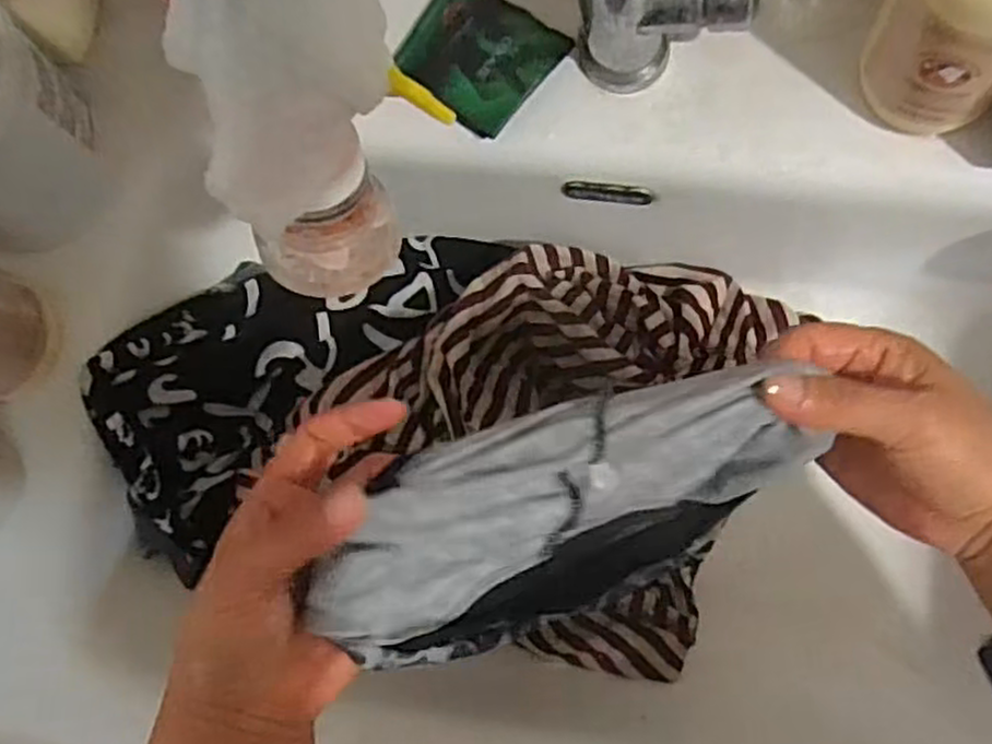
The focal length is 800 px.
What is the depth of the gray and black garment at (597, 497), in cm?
35.3
